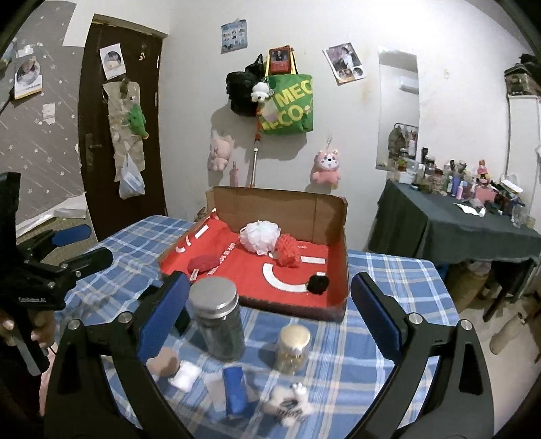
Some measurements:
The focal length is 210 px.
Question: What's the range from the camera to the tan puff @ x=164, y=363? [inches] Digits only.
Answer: 8.5

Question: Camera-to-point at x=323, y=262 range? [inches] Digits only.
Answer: 18.5

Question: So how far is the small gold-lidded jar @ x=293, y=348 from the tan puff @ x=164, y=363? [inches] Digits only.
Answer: 7.5

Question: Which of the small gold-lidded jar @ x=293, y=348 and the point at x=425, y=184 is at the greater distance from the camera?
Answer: point at x=425, y=184

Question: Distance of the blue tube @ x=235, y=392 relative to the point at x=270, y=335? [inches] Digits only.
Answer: 4.7

